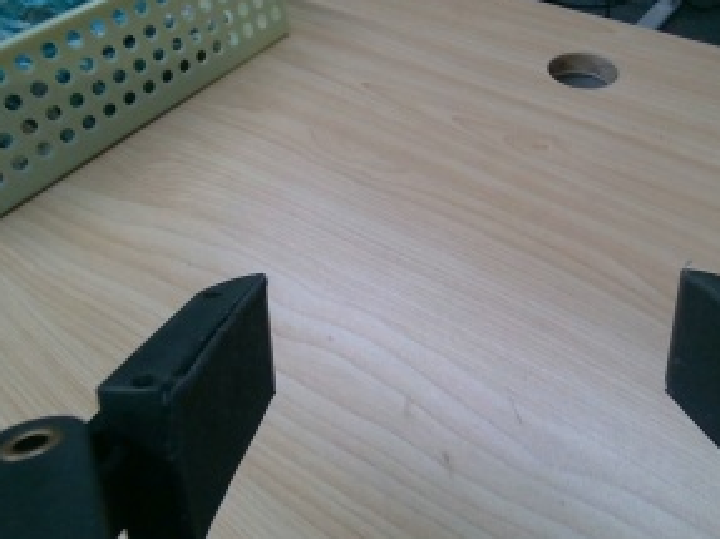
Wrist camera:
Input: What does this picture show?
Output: A black two-fingered gripper is over a light wood-grain tabletop, with a perforated pale yellow-green basket at the upper left and a round hole in the table at the upper right.
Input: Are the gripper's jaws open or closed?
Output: The gripper's jaws are open.
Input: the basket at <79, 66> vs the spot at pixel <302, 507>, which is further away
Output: the basket at <79, 66>
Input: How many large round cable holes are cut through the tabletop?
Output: One
